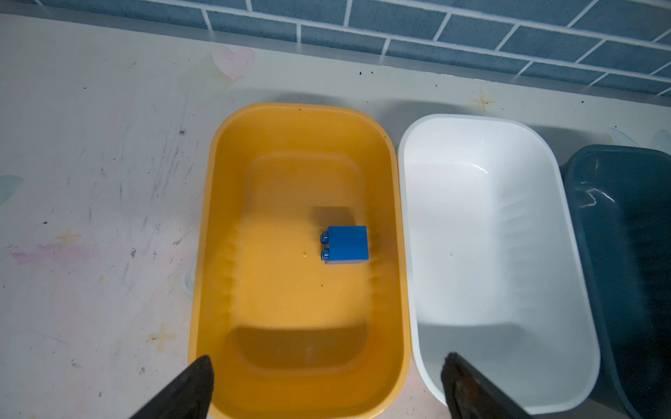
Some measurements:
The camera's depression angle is 71 degrees.
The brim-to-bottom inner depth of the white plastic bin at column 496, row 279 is 0.062 m.
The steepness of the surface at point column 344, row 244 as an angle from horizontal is 1 degree.
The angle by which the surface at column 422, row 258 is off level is 2 degrees.
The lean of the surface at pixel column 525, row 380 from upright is 10 degrees.
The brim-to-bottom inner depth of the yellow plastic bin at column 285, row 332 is 0.063 m.
